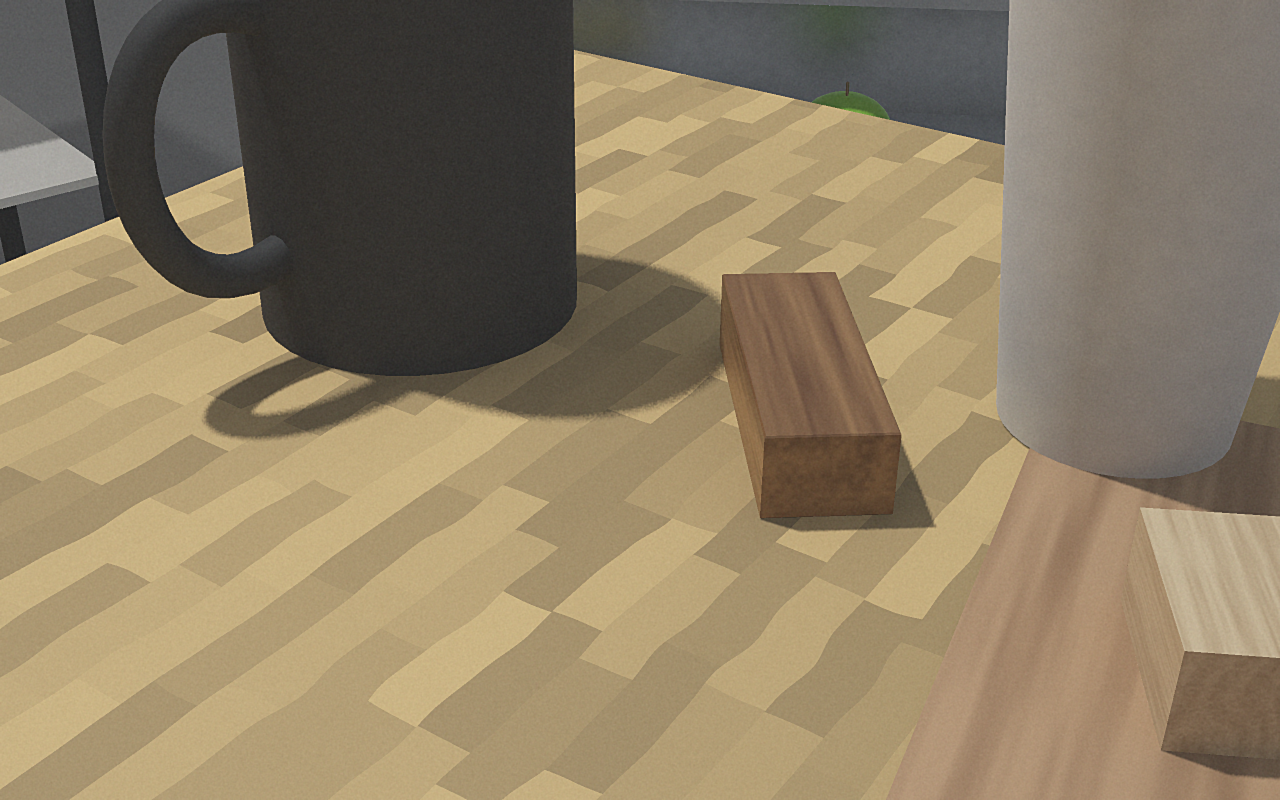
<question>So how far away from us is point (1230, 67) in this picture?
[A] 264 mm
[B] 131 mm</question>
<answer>[A] 264 mm</answer>
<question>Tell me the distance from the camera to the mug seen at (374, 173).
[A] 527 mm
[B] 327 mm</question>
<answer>[B] 327 mm</answer>
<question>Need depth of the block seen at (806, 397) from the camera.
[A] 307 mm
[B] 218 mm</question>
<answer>[A] 307 mm</answer>
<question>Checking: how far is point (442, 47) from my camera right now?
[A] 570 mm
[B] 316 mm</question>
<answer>[B] 316 mm</answer>
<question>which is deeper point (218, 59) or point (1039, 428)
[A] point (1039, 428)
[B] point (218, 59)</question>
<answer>[B] point (218, 59)</answer>
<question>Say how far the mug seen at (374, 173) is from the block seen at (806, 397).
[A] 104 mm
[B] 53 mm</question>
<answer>[A] 104 mm</answer>
